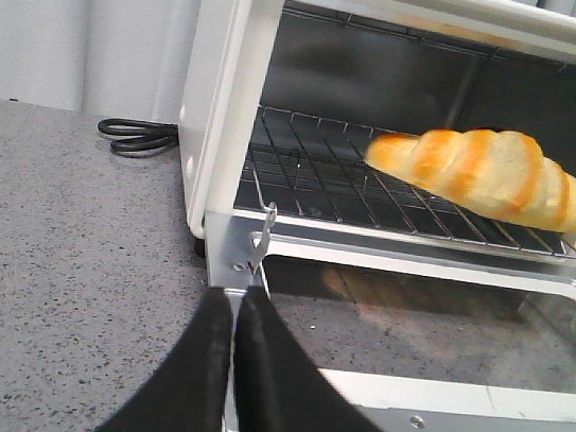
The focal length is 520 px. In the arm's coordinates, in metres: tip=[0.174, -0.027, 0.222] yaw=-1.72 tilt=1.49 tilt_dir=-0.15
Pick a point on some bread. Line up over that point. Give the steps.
Bread: pixel (494, 173)
Spot straight below the gripper: below the picture
Error right in the picture ~ 0.167 m
Error up in the picture ~ 0.203 m
Picture right, in the arm's axes = (cos(yaw), sin(yaw)) = (cos(-1.72), sin(-1.72)) = (-0.149, -0.989)
Picture up, in the arm's axes = (-sin(yaw), cos(yaw)) = (0.989, -0.149)
Move = error right * picture right + error up * picture up = 0.167 * (-0.149, -0.989) + 0.203 * (0.989, -0.149) = (0.176, -0.195) m
New position = tip + move = (0.174, -0.027) + (0.176, -0.195) = (0.350, -0.222) m
Distance to move = sqrt(0.176**2 + (-0.195)**2) = 0.263 m
Lined up already (within 0.02 m)? 0.263 >= 0.02, so no
